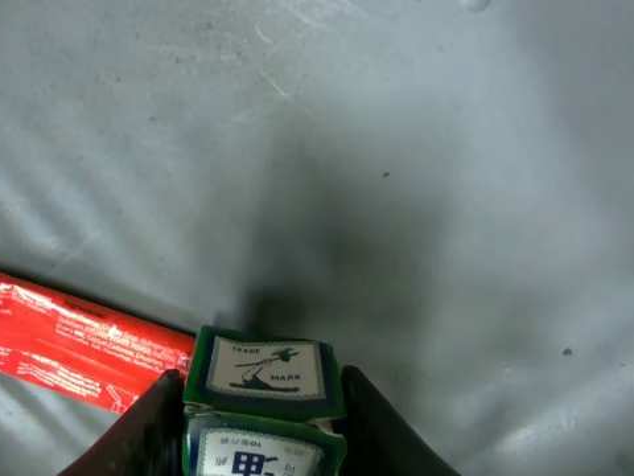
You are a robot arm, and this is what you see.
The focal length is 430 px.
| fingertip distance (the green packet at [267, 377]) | 0.6 in. |
